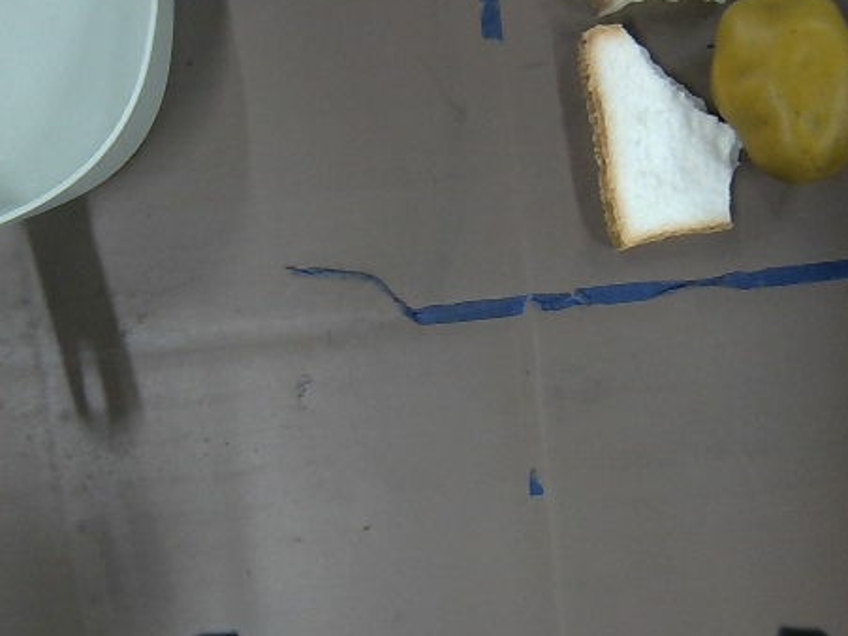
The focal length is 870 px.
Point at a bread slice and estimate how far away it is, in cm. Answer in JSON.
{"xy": [664, 153], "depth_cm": 43.1}
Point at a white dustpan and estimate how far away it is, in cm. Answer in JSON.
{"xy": [4, 25], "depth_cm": 43.4}
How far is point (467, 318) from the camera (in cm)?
45.4
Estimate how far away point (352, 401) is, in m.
0.458
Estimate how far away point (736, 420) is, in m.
0.461
